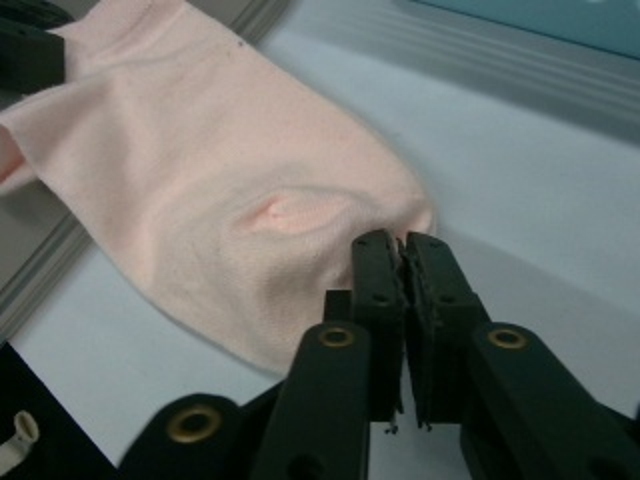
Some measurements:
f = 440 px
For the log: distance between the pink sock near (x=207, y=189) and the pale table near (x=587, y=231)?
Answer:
105 millimeters
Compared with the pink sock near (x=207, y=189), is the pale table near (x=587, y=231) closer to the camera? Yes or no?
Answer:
yes
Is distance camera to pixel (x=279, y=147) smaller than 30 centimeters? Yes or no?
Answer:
yes
